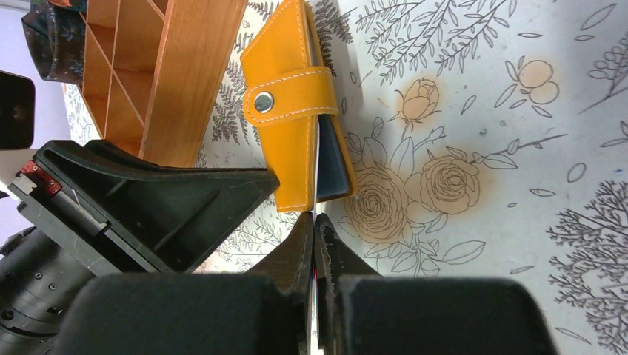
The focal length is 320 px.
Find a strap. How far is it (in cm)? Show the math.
Position in the image: (301, 96)
Endpoints: (285, 74), (291, 119)
Size in the image = sqrt((291 - 285)^2 + (119 - 74)^2) = 45 px
Physical size: about 2.2 cm
Distance = focal length * physical size / size in the image = 320 * 2.2 / 45 = 15.6 cm
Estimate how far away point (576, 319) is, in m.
0.115
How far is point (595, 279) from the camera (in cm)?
11.0
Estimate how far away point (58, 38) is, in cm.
32.1
